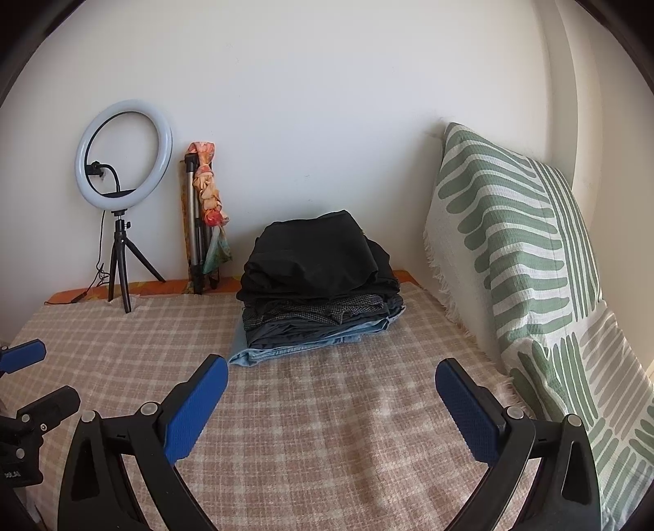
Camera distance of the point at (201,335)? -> ~39.9 centimeters.
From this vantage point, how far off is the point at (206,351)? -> ~36.7 centimeters.
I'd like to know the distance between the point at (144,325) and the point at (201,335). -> ~14.1 centimeters.
